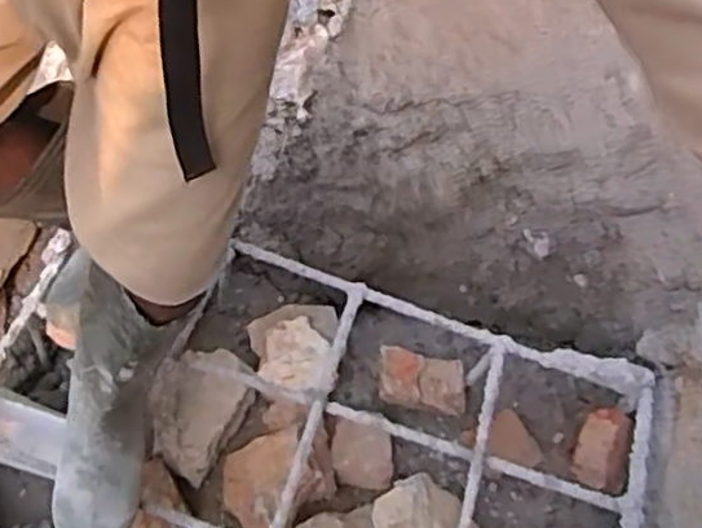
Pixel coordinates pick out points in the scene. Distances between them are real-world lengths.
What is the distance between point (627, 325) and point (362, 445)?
45.5 centimetres

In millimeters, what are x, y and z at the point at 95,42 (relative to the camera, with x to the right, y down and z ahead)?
(-175, -151, 563)

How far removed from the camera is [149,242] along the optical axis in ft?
2.076

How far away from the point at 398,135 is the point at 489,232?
0.707 ft

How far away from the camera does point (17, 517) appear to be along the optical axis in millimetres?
1197

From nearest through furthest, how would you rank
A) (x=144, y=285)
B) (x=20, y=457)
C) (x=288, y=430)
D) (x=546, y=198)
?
(x=144, y=285)
(x=20, y=457)
(x=288, y=430)
(x=546, y=198)

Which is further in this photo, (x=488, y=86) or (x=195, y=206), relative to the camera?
(x=488, y=86)

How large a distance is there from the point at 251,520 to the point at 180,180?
751 millimetres

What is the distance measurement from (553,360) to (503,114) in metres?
0.391

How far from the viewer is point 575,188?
1350mm

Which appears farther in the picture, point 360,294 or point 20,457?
point 360,294

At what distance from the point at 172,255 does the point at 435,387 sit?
0.782m

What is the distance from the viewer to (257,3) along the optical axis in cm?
51.3

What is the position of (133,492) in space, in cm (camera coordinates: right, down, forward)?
(-26.9, 28.2, 102.5)

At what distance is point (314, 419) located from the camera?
1.161m

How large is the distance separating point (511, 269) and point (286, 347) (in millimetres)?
388

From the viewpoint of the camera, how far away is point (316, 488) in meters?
1.226

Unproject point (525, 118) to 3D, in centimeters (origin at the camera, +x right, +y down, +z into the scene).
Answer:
(27.1, -22.9, 137.2)

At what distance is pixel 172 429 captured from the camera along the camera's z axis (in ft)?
3.967

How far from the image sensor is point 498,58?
55.61 inches

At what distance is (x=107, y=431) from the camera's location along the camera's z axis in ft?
3.217

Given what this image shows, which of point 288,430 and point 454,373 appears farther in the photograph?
point 454,373

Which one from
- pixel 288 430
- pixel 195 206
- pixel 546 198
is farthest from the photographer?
pixel 546 198
